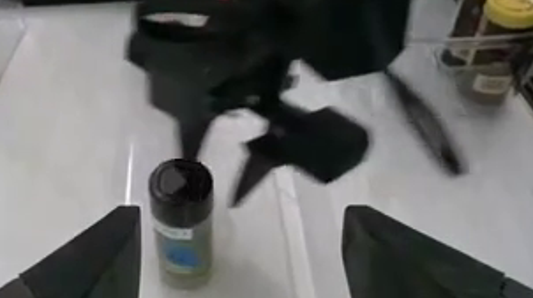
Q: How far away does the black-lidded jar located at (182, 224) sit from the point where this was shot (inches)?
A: 15.0 inches
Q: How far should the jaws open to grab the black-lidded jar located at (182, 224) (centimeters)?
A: 3.8 centimeters
